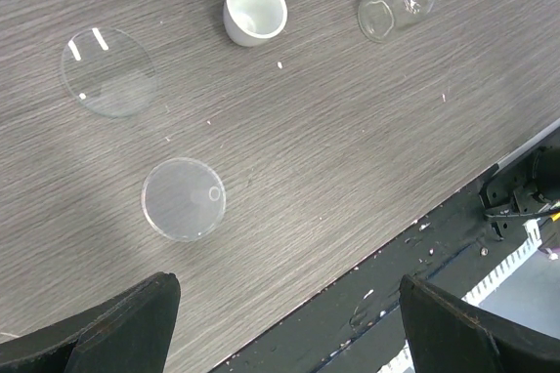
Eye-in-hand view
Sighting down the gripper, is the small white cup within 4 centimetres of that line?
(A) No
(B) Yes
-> B
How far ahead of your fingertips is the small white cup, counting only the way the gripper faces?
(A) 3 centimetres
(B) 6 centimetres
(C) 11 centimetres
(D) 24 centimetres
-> D
